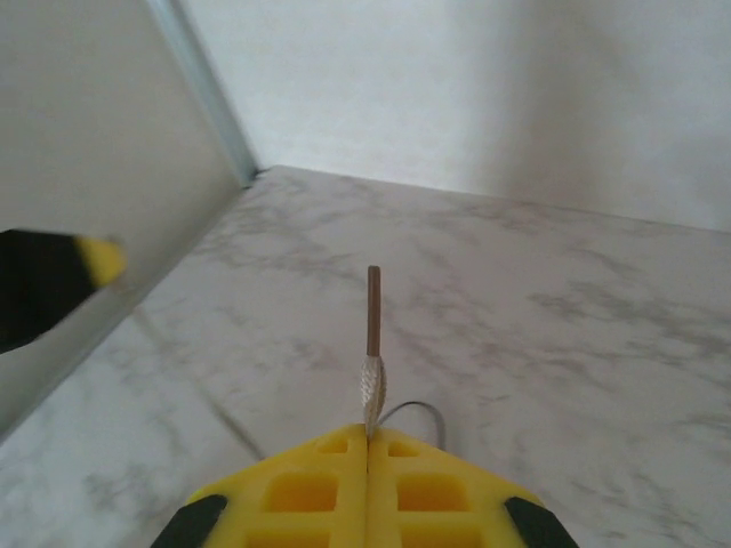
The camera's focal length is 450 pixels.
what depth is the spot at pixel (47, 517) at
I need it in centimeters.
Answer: Maybe 50.4 centimeters.
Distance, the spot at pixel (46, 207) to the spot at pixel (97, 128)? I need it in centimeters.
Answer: Close to 13.9 centimeters.
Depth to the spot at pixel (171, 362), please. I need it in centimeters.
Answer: Its depth is about 61.5 centimeters.
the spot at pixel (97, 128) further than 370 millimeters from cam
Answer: yes
